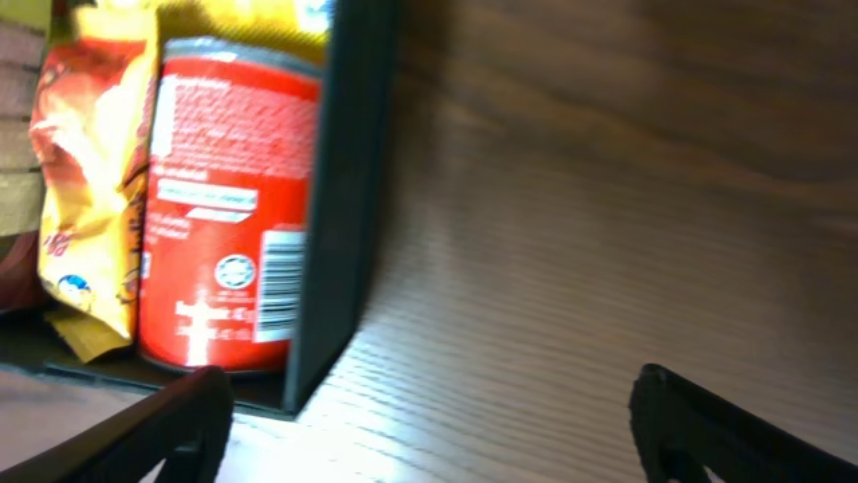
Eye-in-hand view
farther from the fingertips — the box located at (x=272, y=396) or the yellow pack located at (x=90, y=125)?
yellow pack

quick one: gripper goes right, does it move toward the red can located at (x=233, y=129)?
No.

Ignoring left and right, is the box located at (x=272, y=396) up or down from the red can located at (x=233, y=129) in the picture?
down

